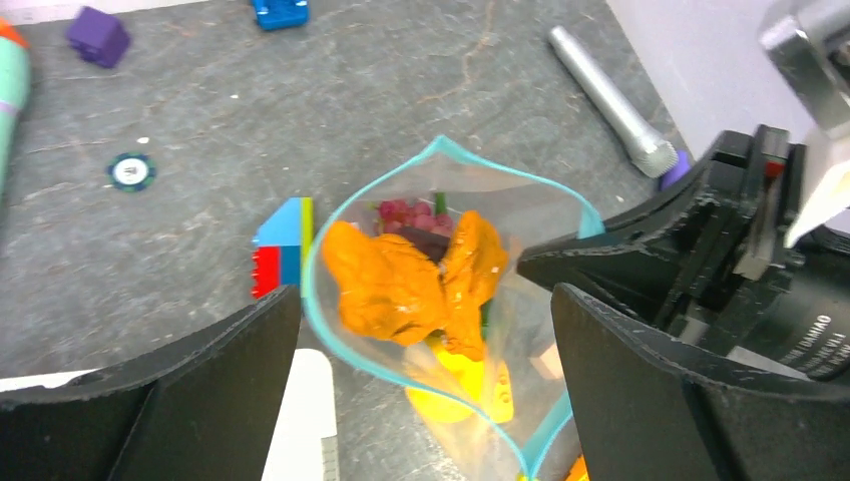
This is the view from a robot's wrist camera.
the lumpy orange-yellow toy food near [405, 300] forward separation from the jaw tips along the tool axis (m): 0.048
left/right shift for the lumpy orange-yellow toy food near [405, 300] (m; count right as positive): -0.012
